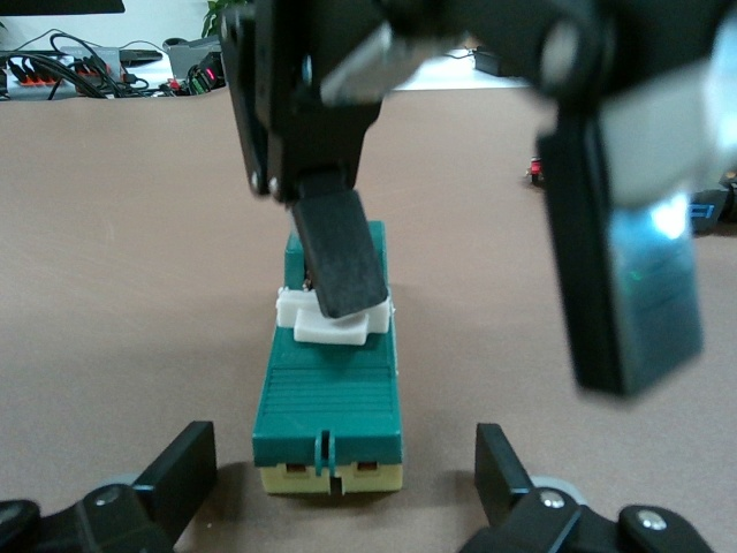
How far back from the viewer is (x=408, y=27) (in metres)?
0.091

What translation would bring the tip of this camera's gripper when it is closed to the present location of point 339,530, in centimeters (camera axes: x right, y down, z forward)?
(0.1, 1.2, -3.2)

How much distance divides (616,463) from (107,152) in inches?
19.21

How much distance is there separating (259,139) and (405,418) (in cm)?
11.1

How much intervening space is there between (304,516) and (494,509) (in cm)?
5.7

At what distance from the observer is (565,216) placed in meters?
0.081

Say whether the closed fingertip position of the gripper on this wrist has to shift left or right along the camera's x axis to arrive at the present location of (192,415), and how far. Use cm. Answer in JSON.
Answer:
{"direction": "left", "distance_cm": 5.8}

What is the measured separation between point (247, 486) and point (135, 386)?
71 mm

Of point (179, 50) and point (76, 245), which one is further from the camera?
point (179, 50)

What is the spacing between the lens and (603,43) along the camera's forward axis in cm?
6.6

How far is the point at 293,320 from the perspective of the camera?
5.92 inches

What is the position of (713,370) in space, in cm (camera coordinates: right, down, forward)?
(14.3, 3.7, 18.5)

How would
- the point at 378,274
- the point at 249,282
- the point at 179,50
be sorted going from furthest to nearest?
the point at 179,50, the point at 249,282, the point at 378,274

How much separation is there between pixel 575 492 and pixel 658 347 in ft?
0.250

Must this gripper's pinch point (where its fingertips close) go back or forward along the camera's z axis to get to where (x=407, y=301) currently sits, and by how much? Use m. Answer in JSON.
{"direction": "forward", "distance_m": 0.064}

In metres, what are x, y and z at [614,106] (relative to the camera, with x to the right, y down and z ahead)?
(0.038, -0.028, 0.070)

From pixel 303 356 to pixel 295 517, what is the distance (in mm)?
49

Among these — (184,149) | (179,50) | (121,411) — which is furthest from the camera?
(179,50)

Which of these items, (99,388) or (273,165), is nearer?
(273,165)

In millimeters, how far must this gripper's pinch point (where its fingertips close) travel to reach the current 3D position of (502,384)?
69

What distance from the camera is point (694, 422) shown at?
16.3 centimetres

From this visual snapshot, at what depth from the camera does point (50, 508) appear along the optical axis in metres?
0.139

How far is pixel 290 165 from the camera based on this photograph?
0.440 feet

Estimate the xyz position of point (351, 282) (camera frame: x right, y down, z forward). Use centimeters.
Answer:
(-0.6, 0.0, 14.0)

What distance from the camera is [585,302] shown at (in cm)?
8.3

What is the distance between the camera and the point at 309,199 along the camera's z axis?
138mm

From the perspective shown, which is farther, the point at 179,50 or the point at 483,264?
the point at 179,50
